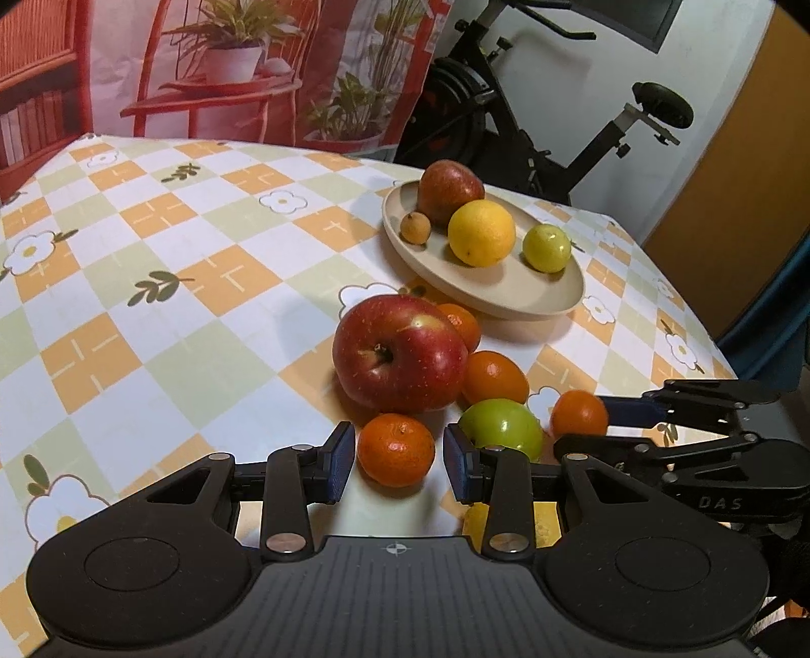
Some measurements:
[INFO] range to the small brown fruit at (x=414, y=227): 30.2 cm.
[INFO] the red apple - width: 6.5 cm.
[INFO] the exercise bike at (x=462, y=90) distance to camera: 108.1 cm.
